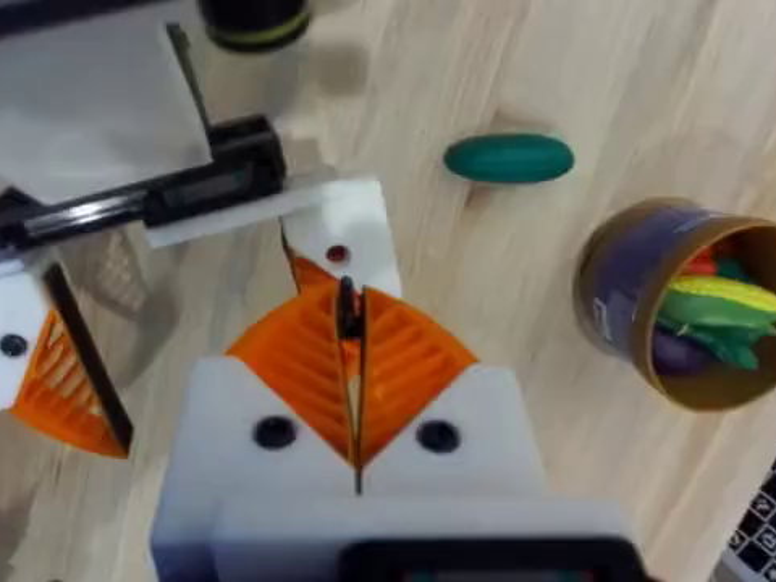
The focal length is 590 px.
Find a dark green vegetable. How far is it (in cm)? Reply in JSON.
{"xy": [510, 157], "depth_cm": 39.8}
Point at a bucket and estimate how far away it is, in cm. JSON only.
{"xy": [699, 299], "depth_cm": 38.9}
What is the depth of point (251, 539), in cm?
10.0
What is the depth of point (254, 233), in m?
0.411
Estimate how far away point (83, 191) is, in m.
0.186
